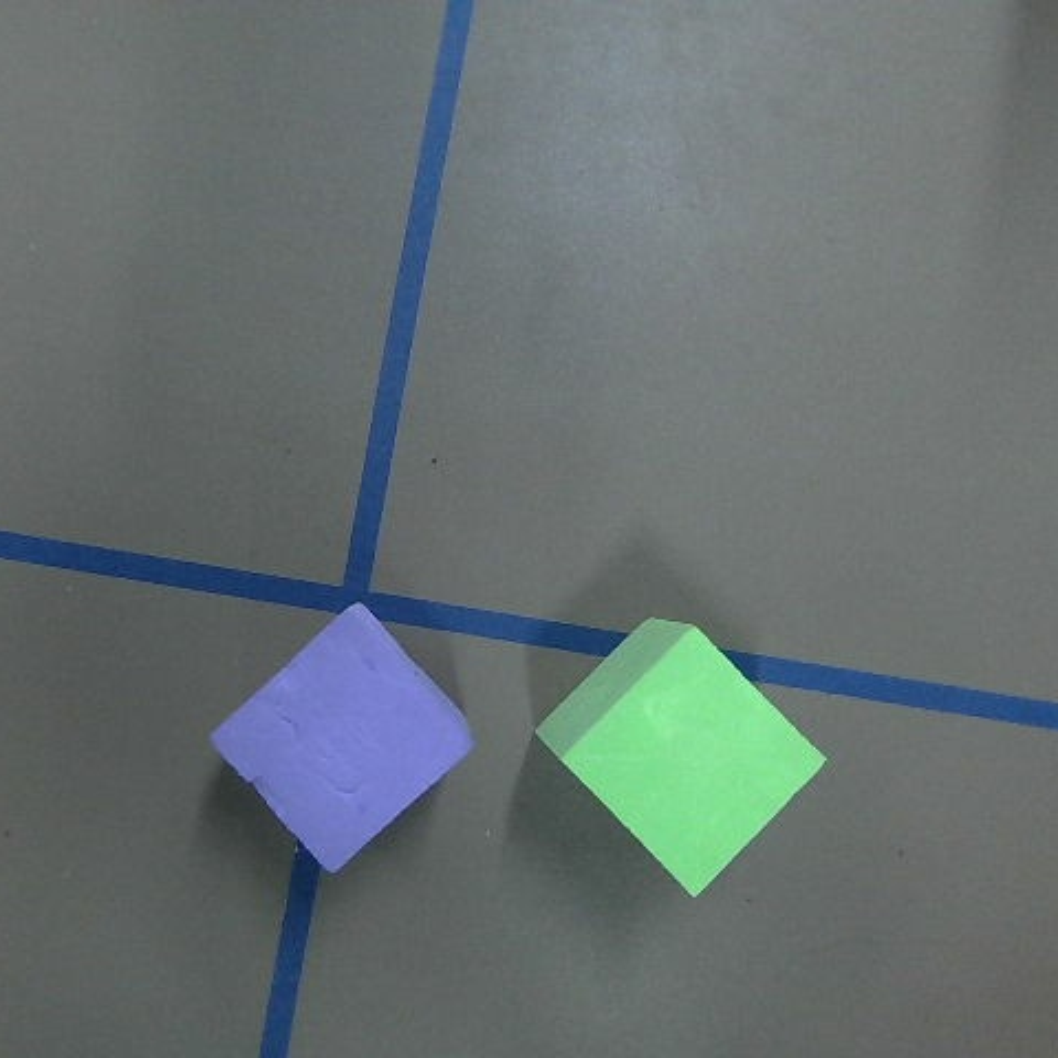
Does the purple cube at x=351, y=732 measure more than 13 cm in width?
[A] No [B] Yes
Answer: A
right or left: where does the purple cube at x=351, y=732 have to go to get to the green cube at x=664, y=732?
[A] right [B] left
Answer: A
